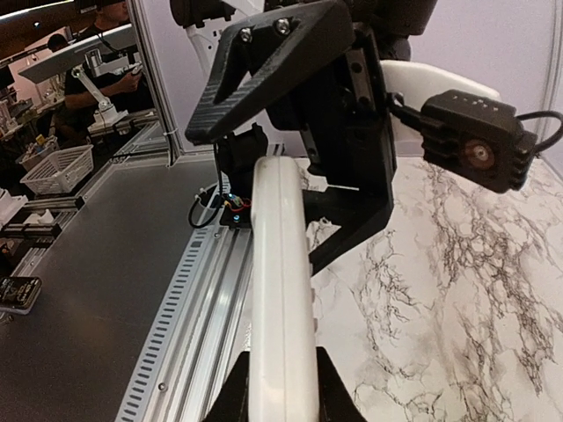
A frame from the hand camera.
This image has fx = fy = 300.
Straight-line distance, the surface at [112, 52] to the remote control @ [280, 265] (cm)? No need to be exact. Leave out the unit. 93
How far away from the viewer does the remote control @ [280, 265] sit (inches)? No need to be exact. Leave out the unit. 3
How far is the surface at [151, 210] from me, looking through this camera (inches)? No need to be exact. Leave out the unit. 24
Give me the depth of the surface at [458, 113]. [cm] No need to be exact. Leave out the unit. 11
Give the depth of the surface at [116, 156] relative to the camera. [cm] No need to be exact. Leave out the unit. 92
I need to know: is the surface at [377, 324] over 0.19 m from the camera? Yep.
